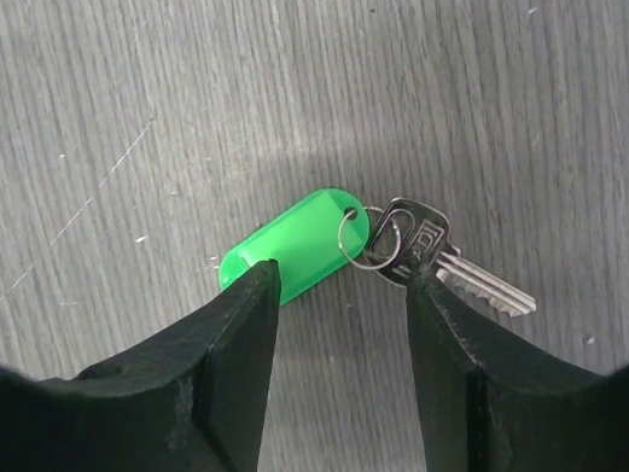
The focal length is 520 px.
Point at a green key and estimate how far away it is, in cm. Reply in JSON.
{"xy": [306, 239], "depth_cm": 14.8}
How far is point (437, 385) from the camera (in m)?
0.096
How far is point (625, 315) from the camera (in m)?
0.154
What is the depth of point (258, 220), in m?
0.153
